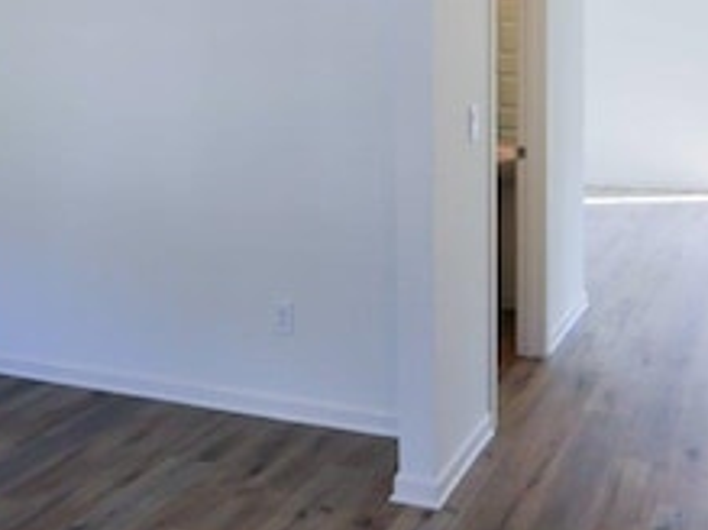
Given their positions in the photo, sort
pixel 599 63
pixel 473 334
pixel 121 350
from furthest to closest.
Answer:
pixel 599 63 > pixel 121 350 > pixel 473 334

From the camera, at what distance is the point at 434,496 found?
3231 mm

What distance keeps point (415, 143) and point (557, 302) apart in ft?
6.43

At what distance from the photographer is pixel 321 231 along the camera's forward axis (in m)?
3.71

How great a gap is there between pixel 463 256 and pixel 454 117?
480 millimetres

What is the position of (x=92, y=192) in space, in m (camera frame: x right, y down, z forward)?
(-1.05, -0.30, 4.09)

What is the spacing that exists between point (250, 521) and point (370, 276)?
96 centimetres

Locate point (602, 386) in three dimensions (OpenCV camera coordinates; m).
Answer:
(1.02, 0.48, 4.23)

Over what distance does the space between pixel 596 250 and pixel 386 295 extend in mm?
3374

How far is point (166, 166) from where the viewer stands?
393 cm

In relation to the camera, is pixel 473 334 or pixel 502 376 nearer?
pixel 473 334

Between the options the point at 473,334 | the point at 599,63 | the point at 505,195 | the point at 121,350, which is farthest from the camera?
the point at 599,63

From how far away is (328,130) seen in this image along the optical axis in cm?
361

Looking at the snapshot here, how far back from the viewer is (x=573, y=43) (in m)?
4.87

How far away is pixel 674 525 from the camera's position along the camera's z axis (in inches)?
121

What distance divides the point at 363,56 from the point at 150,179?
1.03 m

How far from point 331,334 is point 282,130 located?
2.53ft

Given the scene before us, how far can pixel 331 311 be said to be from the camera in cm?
376

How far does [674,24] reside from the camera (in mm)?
8878

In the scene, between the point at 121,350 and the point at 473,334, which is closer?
the point at 473,334

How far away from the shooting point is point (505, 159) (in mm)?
4724

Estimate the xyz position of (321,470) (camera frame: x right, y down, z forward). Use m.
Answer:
(-0.11, 0.67, 3.50)

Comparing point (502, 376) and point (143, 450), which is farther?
point (502, 376)
